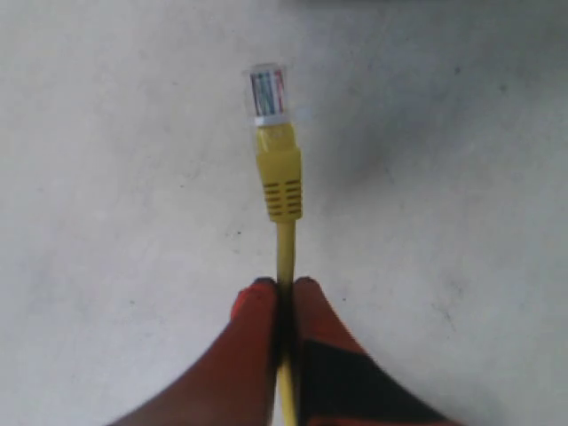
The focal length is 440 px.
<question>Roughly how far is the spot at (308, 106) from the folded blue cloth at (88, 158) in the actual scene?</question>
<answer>I can't see the folded blue cloth here.</answer>
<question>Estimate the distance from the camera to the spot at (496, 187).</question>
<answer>Estimated at 165 mm.</answer>
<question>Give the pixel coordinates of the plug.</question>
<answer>(267, 91)</answer>
